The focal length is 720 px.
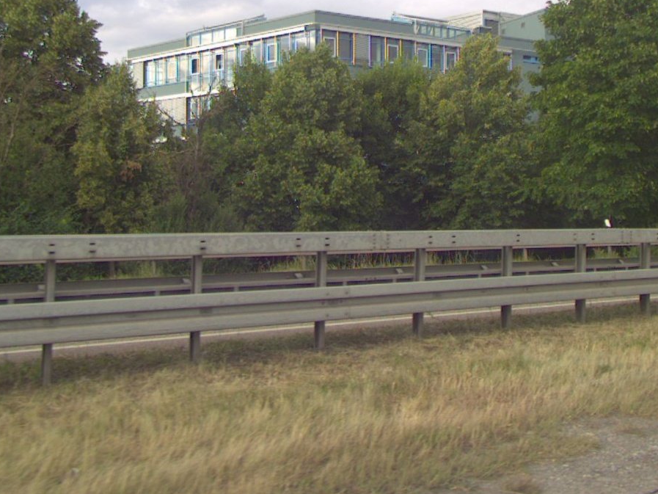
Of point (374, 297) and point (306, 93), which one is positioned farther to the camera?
point (306, 93)

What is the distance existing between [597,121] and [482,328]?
20.9 meters

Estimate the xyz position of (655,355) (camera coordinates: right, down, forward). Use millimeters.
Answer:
(2968, 936, 6967)

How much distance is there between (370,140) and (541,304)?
2887 cm

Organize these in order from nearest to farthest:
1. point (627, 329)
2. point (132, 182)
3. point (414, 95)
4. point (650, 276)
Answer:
point (627, 329) < point (650, 276) < point (132, 182) < point (414, 95)

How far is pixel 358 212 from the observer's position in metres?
34.1

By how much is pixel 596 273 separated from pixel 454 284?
2384 millimetres

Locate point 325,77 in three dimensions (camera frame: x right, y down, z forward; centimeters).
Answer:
(-20, -743, 3261)

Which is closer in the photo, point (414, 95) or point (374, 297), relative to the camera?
point (374, 297)

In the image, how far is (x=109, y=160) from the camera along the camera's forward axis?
28.8 m

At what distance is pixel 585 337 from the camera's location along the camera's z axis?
7.60 metres

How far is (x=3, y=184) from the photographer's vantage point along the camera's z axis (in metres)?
17.3

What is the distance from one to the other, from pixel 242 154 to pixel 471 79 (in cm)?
1242

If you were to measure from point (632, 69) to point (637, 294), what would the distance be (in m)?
18.9

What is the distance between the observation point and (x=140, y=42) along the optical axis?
5778cm

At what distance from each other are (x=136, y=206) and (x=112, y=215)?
0.99 metres

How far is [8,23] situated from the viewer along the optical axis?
31.3m

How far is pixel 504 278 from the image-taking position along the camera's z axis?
826 cm

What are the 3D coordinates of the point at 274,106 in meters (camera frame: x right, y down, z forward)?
(-2.57, -6.32, 33.41)

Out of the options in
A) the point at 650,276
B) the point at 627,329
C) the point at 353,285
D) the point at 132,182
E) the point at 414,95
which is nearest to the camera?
the point at 353,285

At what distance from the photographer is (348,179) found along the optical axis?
108 ft

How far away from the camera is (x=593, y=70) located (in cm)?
2847

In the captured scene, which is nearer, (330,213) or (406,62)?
(330,213)
